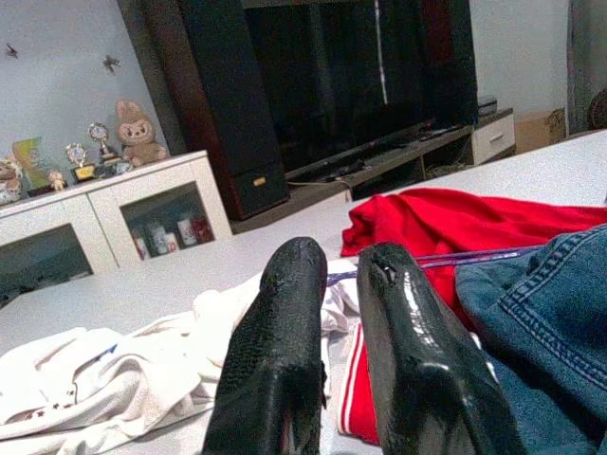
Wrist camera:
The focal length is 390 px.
**How far away from the viewer does pixel 579,321 sit? Don't use digits.**
Twenty-four centimetres

**distance camera pixel 47,366
Don't use digits.**
Thirty-seven centimetres

**Of pixel 439,308 and pixel 161,172, which sits deeper in the scene?**
Pixel 161,172

**How far away from the viewer does pixel 500,369 sit? Don't use digits.**
Twenty-seven centimetres

**What distance is pixel 392,272 from the camera at? Don't use digits.**
Eight centimetres

**How far is pixel 486,216 from where the picture was taken? Don't use digits.**
Fifty-seven centimetres

**From pixel 439,308, how far is pixel 579,321? Don't use digits.**
Twenty-three centimetres

